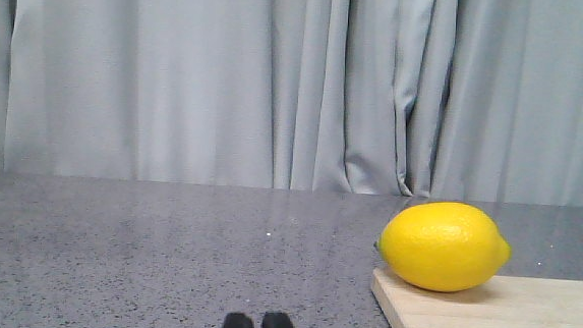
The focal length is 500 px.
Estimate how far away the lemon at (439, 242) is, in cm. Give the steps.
True size ≈ 7.2 cm
Endpoints: (406, 209), (480, 283)
Apparent size = sqrt((480 - 406)^2 + (283 - 209)^2) = 105 px
Distance from the camera = focal length * true size / apparent size = 500 * 7.2 / 105 = 34.3 cm
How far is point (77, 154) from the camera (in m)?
0.689
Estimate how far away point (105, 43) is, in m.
0.650
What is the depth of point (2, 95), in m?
0.657
